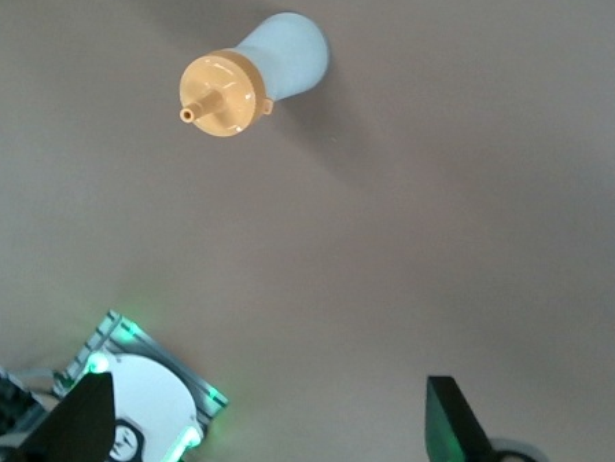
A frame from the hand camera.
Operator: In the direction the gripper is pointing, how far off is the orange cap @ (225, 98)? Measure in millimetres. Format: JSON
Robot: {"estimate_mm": 184}
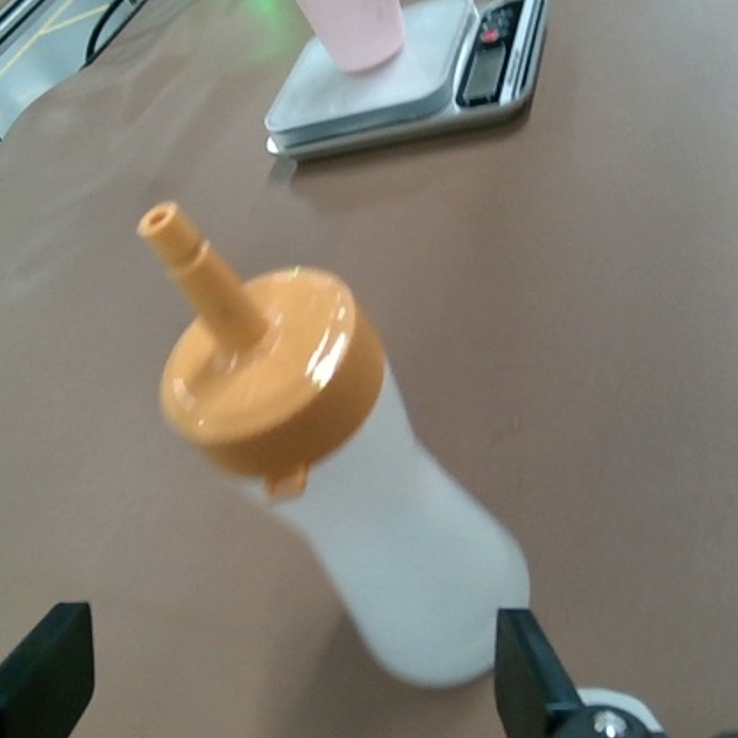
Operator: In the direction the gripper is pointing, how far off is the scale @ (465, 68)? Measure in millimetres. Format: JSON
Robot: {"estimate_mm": 346}
